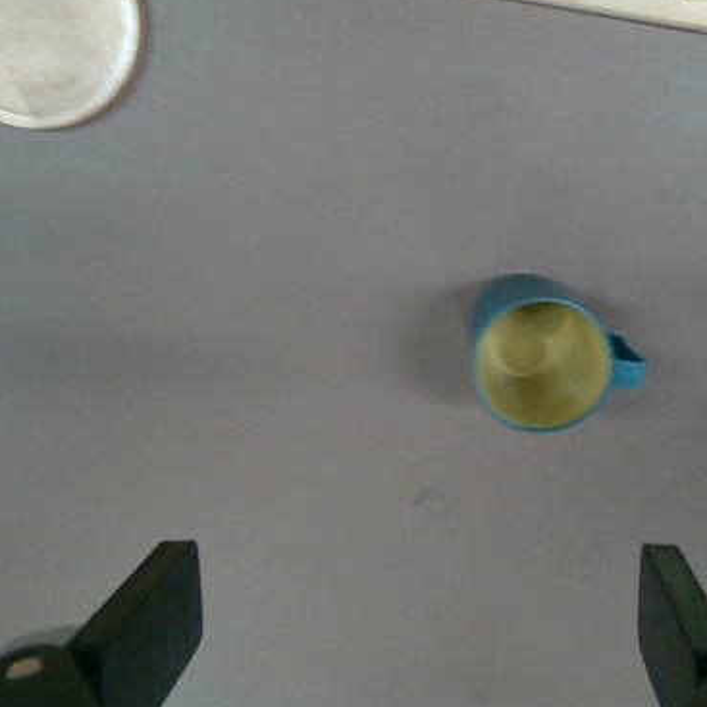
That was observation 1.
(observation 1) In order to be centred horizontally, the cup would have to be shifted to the left.
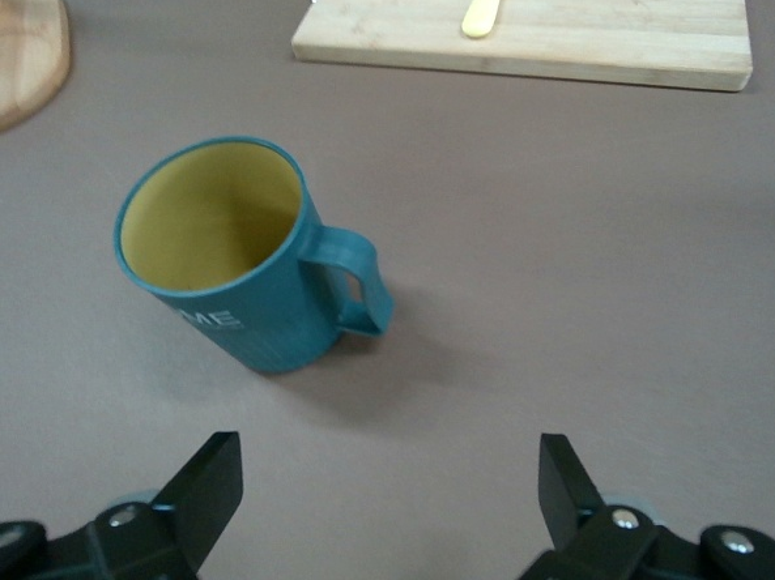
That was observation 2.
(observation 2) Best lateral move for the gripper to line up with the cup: left.
